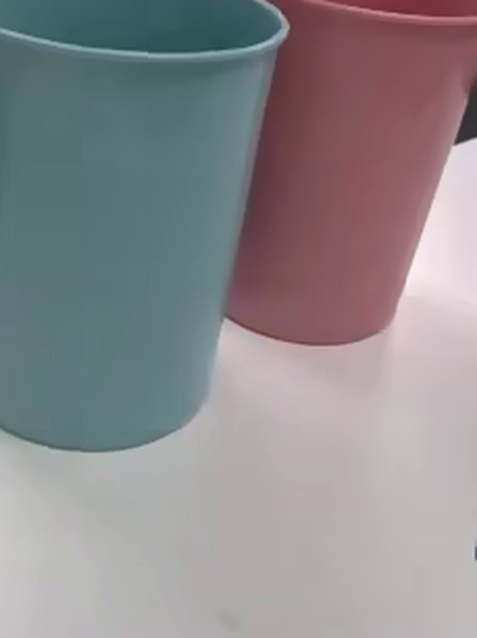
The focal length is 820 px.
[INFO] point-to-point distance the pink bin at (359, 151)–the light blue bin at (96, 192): 0.19 metres
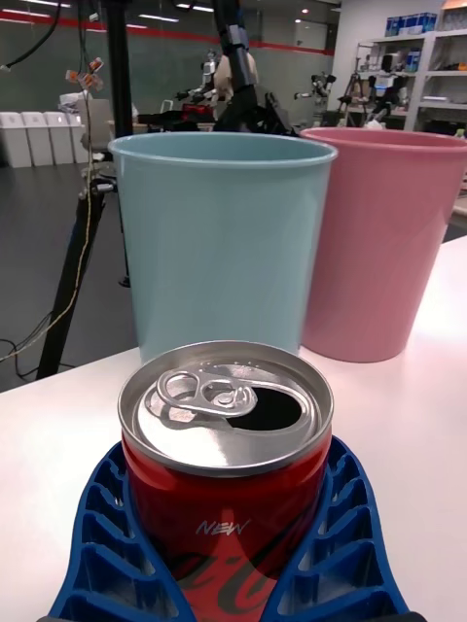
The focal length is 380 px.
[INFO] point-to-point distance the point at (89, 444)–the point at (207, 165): 0.24 metres
